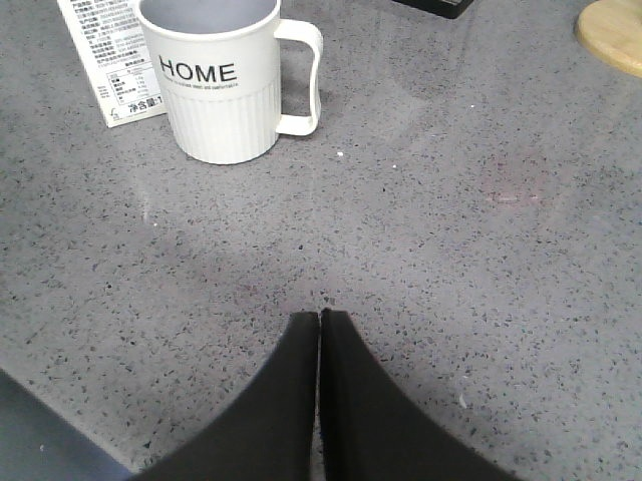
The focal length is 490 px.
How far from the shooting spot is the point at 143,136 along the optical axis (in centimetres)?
35.0

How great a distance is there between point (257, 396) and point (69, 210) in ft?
0.894

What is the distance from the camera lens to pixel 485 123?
377 mm

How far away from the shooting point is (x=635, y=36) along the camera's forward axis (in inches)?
17.94

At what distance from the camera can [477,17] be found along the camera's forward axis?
1.605 feet

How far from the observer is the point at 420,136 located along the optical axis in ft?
1.195

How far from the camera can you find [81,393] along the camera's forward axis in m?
0.235

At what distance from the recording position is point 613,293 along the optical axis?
0.282 m

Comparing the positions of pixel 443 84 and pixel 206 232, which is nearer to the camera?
pixel 206 232

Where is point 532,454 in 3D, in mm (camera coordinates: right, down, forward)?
(96, 101, 224)

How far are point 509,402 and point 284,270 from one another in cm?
13.4

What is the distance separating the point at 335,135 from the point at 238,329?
167mm

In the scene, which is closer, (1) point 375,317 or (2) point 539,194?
(1) point 375,317

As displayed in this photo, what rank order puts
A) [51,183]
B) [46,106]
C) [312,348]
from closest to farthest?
[312,348] → [51,183] → [46,106]

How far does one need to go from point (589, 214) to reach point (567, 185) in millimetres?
27

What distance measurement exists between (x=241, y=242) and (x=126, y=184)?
0.293ft

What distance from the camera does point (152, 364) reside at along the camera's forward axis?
245 mm

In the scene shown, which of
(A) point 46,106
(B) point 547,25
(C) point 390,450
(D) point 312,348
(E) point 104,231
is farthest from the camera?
(B) point 547,25

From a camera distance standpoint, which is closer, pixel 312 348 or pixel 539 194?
pixel 312 348

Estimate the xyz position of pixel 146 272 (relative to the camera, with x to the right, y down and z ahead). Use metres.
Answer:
(-0.096, 0.024, 0.280)

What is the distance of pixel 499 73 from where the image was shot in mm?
424

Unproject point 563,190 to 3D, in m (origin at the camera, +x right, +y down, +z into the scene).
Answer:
(0.165, -0.025, 0.334)
